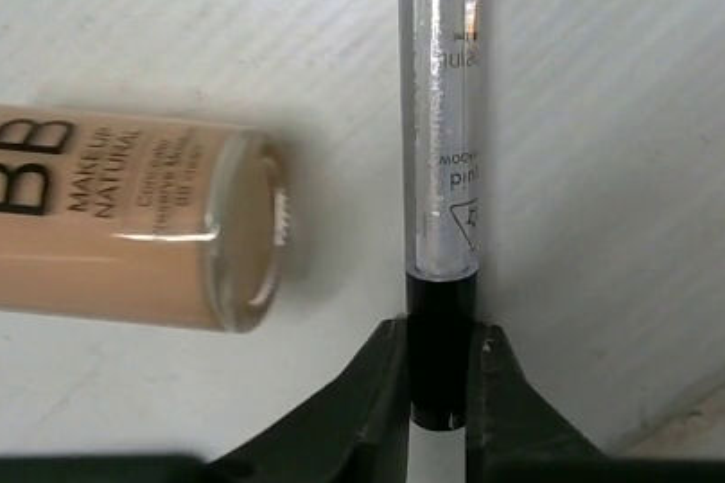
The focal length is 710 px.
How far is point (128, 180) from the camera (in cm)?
11.4
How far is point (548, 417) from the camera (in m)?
0.093
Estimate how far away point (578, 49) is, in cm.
12.9
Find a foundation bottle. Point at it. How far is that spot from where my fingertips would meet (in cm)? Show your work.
Where the fingertips would meet: pixel (443, 341), depth ~ 14.9 cm
Foundation bottle: pixel (117, 218), depth ~ 11.3 cm
Ahead = object depth - fingertip depth = 11.3 - 14.9 = -3.6 cm
Right of the fingertips ~ -5.2 cm
Down from the fingertips ~ -2.4 cm
Distance = sqrt(ahead**2 + right**2 + down**2) = sqrt((-3.6)**2 + (-5.2)**2 + (-2.4)**2) = 6.8 cm
